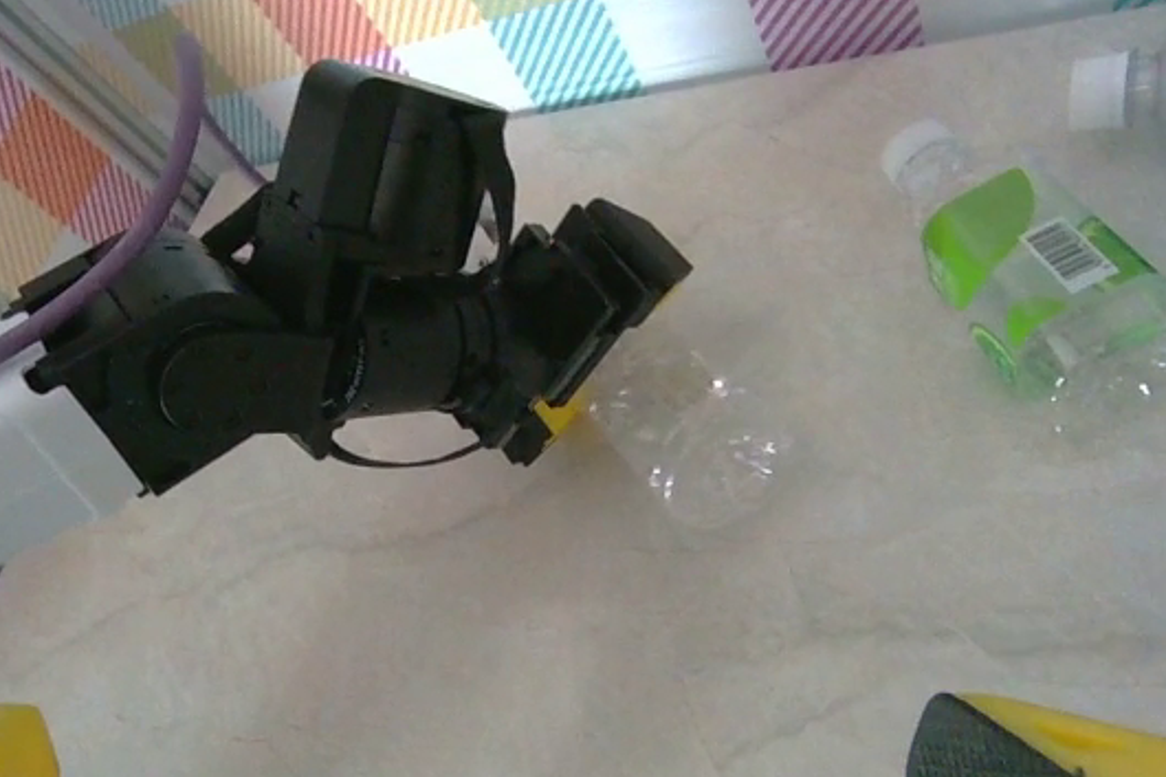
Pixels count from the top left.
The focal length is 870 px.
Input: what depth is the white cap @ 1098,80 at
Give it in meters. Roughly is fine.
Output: 0.37 m
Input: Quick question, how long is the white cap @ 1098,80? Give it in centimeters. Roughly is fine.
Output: 3 cm
